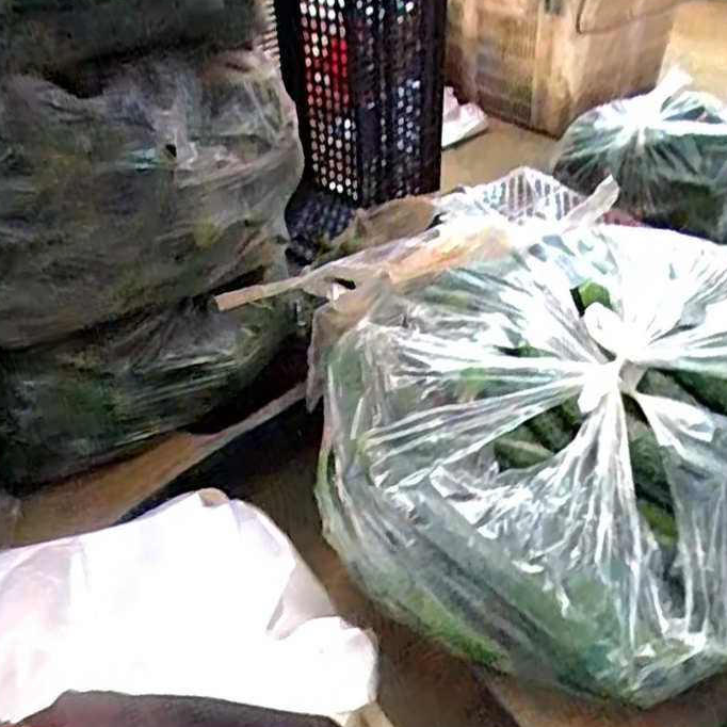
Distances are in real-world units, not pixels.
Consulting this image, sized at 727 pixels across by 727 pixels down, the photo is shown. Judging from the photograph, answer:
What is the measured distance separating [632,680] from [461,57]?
77.70 inches

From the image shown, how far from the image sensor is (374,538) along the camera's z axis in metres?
0.602

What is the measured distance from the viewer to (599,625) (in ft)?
1.687

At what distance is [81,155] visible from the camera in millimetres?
681

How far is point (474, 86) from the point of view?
1938mm

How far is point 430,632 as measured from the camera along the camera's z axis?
601 mm

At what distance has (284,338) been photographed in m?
0.991

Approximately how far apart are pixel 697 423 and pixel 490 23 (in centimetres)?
149.9

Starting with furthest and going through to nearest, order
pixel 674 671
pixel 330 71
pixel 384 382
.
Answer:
pixel 330 71
pixel 384 382
pixel 674 671

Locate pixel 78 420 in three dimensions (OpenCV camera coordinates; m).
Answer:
(-0.315, 0.063, 0.825)

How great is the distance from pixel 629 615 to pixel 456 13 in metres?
1.906

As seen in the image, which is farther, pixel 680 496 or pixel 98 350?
pixel 98 350

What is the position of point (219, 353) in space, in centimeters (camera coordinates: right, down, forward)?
(-17.3, -1.2, 89.7)

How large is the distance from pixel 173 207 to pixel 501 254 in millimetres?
331

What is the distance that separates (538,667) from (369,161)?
1.017m

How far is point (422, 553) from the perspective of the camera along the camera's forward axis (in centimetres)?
57.7

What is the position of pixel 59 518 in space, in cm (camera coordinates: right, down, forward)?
(-34.2, 17.4, 83.7)

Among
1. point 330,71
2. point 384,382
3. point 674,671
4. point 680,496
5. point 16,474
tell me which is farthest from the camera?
point 330,71

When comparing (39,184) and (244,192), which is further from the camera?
(244,192)

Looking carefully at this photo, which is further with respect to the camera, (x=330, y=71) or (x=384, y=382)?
(x=330, y=71)

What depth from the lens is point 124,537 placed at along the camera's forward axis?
74.7cm

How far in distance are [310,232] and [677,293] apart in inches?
38.90

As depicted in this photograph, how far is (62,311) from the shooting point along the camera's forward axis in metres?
0.747
